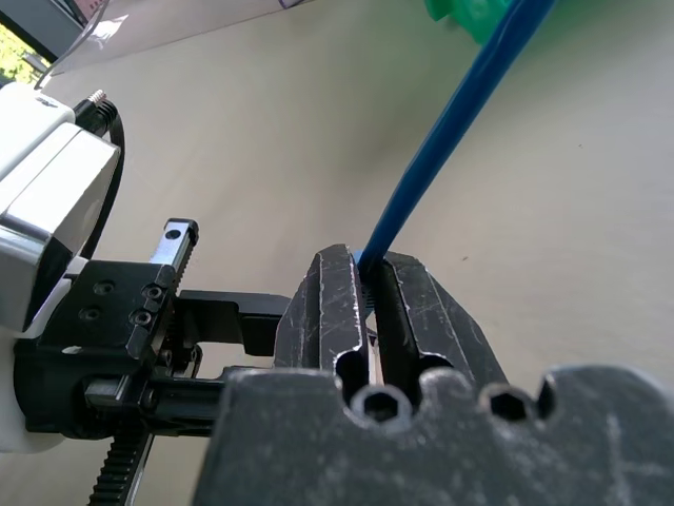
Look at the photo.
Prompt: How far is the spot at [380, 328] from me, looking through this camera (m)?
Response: approximately 0.084 meters

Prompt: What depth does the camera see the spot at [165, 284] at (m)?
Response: approximately 0.124 meters

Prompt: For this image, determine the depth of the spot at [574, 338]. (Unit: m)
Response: approximately 0.123 meters

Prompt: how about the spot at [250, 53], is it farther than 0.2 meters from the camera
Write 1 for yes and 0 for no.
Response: 1

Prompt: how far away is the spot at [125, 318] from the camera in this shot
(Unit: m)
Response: approximately 0.110 meters

